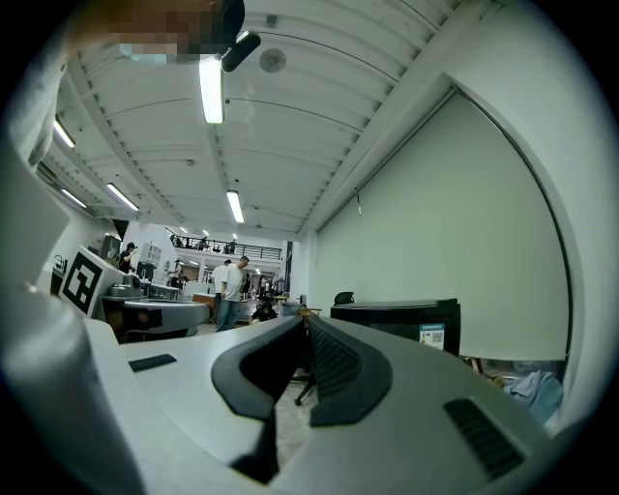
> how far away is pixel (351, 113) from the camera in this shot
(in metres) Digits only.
1.28
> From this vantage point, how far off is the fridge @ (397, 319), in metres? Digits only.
0.35
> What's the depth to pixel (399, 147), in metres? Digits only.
1.26
